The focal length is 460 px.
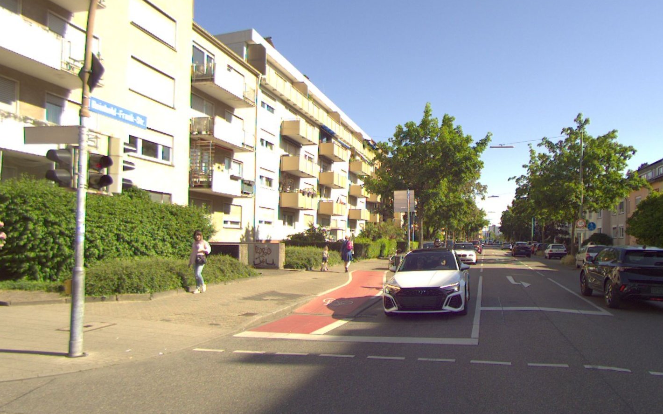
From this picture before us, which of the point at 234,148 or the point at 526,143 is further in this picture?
the point at 526,143

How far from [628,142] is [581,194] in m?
4.57

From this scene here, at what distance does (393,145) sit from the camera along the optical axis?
2900 centimetres

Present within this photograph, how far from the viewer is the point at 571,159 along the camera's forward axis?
108ft

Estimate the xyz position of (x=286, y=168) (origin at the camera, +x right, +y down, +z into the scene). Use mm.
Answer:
(-3544, -3002, 37691)

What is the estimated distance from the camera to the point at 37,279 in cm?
1193

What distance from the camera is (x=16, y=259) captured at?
1232 cm

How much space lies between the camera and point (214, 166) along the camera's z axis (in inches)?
1105

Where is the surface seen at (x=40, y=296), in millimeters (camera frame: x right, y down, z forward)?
(-6487, 1946, 10788)

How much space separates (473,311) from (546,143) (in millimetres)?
29495

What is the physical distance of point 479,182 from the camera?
67686 millimetres

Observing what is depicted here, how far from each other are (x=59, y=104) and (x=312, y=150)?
88.5 ft

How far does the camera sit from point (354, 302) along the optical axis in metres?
11.8

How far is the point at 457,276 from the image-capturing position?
981cm

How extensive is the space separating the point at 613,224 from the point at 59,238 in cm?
6547

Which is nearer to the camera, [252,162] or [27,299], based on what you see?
[27,299]

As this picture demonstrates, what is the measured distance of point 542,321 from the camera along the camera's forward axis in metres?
8.19

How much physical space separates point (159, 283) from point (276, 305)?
3649 millimetres

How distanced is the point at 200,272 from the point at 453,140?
18.9 m

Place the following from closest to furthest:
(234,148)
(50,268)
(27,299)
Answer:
1. (27,299)
2. (50,268)
3. (234,148)

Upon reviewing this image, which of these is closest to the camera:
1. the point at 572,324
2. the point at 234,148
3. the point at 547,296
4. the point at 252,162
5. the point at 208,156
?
the point at 572,324

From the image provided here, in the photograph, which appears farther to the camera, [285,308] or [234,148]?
[234,148]

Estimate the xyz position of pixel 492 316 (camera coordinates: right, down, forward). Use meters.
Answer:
(3.22, 2.11, 8.88)
